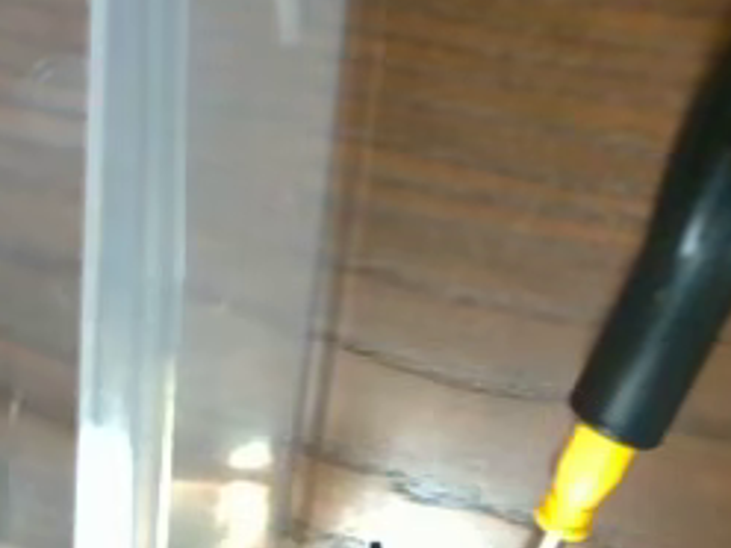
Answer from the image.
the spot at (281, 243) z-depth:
18.7 cm
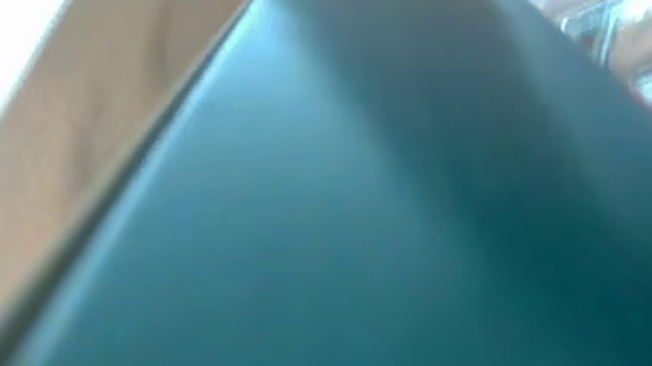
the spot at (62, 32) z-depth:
47.7 cm
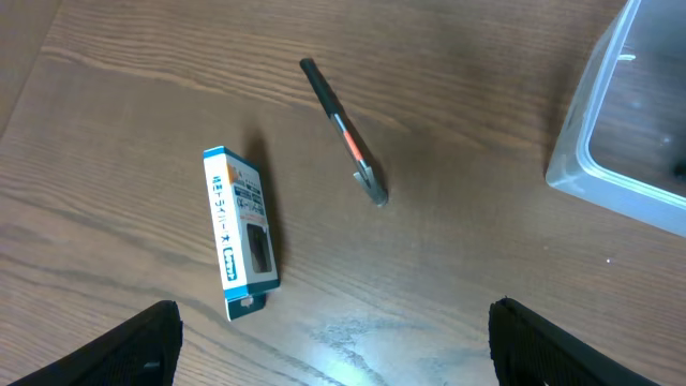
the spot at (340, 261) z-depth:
35.2 cm
